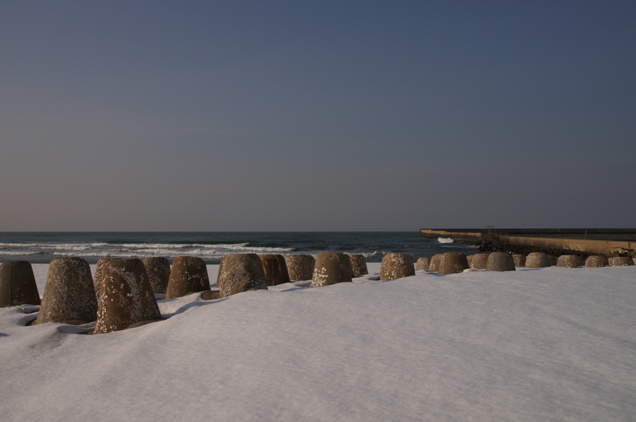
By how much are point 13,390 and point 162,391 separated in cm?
90

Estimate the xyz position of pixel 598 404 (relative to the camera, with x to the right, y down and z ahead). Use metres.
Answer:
(1.30, 0.90, 2.16)

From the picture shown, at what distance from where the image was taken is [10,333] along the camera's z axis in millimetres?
3861

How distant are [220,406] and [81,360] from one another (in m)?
1.28

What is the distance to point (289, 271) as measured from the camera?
7895 millimetres

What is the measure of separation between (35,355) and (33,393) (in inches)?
26.4

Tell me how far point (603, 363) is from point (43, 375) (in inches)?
128

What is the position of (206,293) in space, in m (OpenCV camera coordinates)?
(-1.22, 0.91, 5.11)

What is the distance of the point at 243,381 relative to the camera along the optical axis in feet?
8.18

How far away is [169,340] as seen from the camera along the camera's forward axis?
3164mm

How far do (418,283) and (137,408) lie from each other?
2.73 metres

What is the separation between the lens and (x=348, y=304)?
12.0ft

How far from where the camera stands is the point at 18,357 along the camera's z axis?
3.09 metres

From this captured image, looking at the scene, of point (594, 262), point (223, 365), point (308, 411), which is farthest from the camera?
point (594, 262)

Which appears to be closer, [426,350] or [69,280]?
[426,350]

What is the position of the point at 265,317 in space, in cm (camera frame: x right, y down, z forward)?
(-39, 78, 342)

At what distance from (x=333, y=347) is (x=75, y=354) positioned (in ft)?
5.76

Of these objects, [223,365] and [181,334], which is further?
[181,334]

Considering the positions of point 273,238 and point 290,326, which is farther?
point 273,238

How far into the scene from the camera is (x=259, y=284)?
5.07 meters

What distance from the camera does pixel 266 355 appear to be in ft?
9.15

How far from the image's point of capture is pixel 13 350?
3.21 m

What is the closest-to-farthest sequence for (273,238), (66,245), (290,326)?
(290,326)
(66,245)
(273,238)
